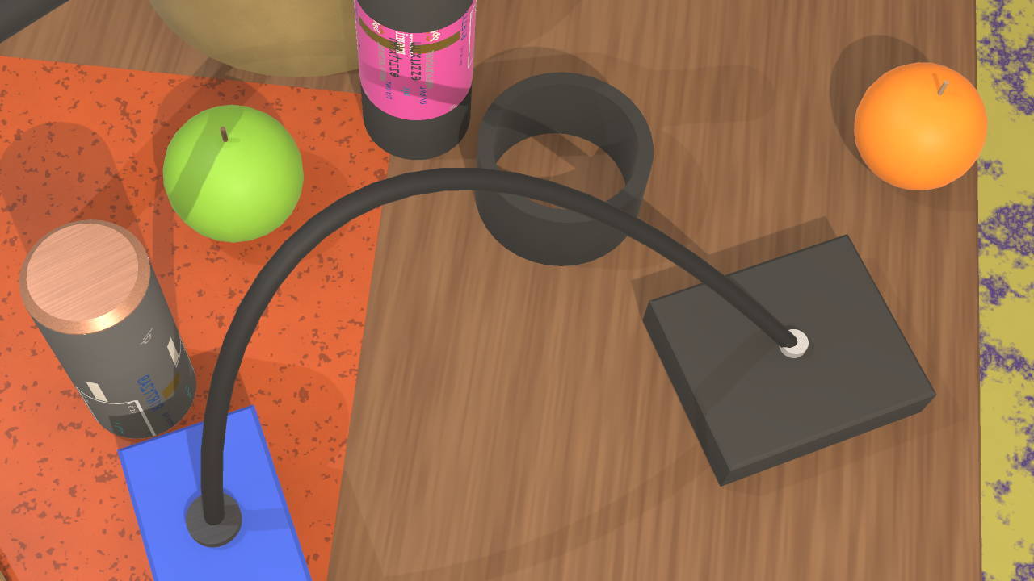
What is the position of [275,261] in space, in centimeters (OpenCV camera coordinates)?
(-8.7, -1.1, 48.6)

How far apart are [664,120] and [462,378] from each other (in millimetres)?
195

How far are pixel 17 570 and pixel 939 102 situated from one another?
514 millimetres

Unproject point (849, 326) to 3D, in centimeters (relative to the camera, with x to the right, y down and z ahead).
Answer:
(16.8, 1.8, 68.6)

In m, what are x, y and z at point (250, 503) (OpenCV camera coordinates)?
(-0.116, 0.093, 0.587)

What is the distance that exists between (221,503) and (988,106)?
1525 mm

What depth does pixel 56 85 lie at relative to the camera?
2.473 ft

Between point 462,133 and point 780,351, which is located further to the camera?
point 462,133

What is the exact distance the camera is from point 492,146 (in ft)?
2.287

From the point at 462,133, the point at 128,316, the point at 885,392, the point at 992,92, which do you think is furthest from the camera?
the point at 992,92

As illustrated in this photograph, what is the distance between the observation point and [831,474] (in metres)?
0.681

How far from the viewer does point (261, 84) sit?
2.500ft

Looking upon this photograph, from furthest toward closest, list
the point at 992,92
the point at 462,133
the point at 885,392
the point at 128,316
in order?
the point at 992,92, the point at 462,133, the point at 885,392, the point at 128,316

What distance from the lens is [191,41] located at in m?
0.765

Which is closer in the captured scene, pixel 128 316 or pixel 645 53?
pixel 128 316

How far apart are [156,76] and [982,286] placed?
125.0 centimetres

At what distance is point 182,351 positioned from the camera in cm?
64.0

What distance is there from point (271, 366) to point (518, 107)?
18.8cm

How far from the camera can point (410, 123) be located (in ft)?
2.342

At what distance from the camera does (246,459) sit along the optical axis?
59.6 cm

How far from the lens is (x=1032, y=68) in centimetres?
187.4

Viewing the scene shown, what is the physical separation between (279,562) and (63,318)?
136 mm

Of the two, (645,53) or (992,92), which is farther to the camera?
(992,92)
